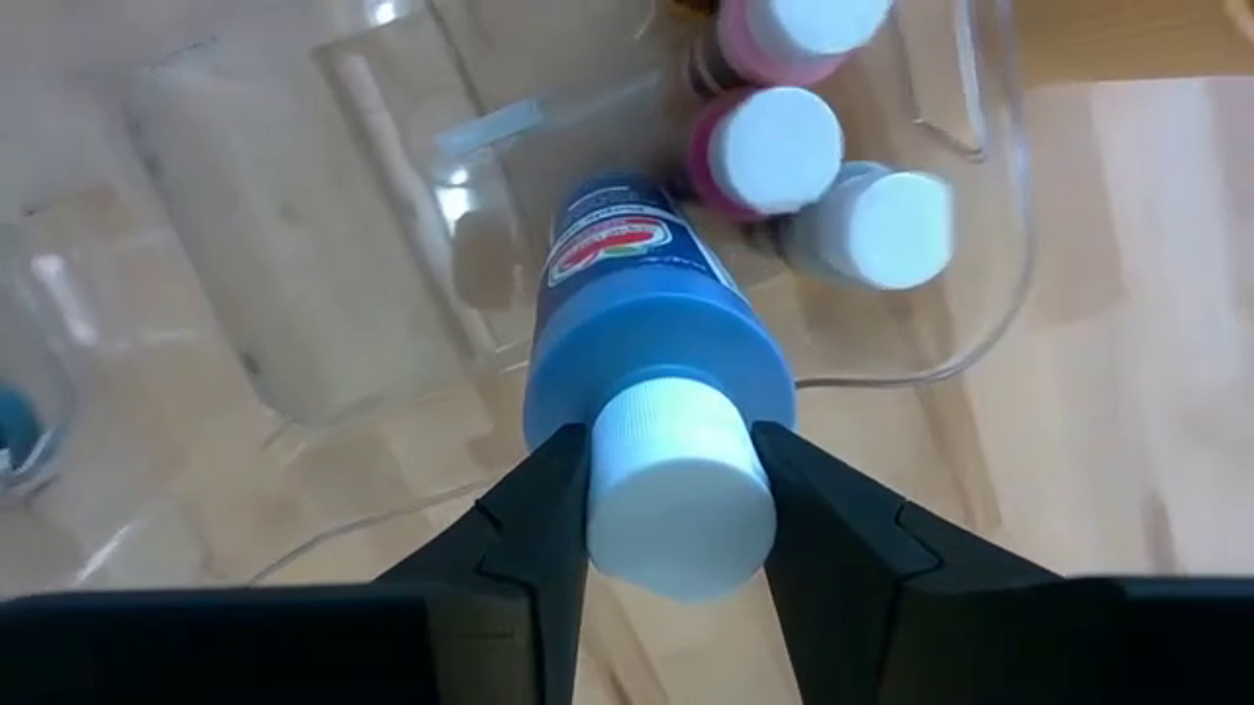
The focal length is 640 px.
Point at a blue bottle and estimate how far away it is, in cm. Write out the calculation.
Location: (659, 365)
Opposite edges: (531, 370), (795, 404)
Apparent span = sqrt((795 - 531)^2 + (404 - 370)^2) = 266 px
True span: about 4.7 cm
Depth = focal length * true span / apparent span = 640 * 4.7 / 266 = 11.3 cm
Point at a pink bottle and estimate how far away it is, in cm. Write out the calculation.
Location: (765, 155)
Opposite edges: (758, 91), (771, 215)
Apparent span = sqrt((771 - 758)^2 + (215 - 91)^2) = 125 px
True span: about 2.7 cm
Depth = focal length * true span / apparent span = 640 * 2.7 / 125 = 13.8 cm
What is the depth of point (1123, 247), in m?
0.257
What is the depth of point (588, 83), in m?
0.228
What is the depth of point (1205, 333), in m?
0.269
